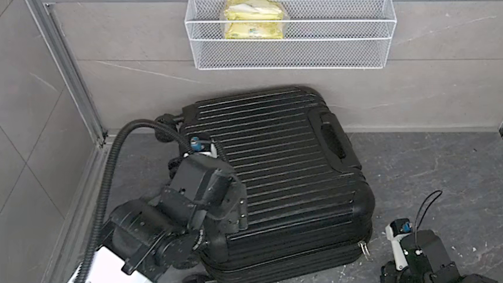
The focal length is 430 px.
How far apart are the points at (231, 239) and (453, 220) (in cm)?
58.5
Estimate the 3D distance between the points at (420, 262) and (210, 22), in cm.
61.3
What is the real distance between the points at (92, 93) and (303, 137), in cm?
63.1
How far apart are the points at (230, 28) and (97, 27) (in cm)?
36.0
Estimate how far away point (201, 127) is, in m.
0.932
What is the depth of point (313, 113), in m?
0.981
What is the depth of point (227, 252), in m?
0.779
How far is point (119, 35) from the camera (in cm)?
103.7
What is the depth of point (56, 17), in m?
1.001
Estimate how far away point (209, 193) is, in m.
0.512
